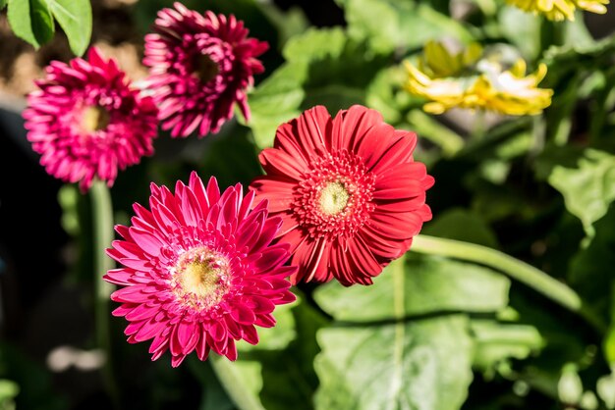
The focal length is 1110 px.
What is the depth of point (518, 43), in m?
0.811
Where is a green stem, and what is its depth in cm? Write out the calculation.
Pixel: (99, 271)
Edges: (99, 180), (115, 402)
Apparent size = √((115 - 99)² + (402 - 180)²) = 223 px
Physical size ≈ 14.8 cm
Depth = focal length · physical size / apparent size = 1110 · 14.8 / 223 = 73.7 cm
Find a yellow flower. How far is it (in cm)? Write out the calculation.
Pixel: (476, 81)
Edges: (406, 68), (551, 93)
Apparent size = √((551 - 406)² + (93 - 68)²) = 147 px
Physical size ≈ 8.2 cm
Depth = focal length · physical size / apparent size = 1110 · 8.2 / 147 = 61.9 cm
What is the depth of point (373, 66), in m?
0.762
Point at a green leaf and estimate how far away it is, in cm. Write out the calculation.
Pixel: (417, 291)
Edges: (316, 301), (509, 281)
Apparent size = √((509 - 316)² + (301 - 281)²) = 194 px
Physical size ≈ 12.6 cm
Depth = focal length · physical size / apparent size = 1110 · 12.6 / 194 = 72.1 cm
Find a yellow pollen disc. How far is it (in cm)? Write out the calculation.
Pixel: (199, 279)
Edges: (182, 270), (218, 288)
Apparent size = √((218 - 182)² + (288 - 270)²) = 40 px
Physical size ≈ 1.9 cm
Depth = focal length · physical size / apparent size = 1110 · 1.9 / 40 = 52.7 cm
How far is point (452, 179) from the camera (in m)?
0.823
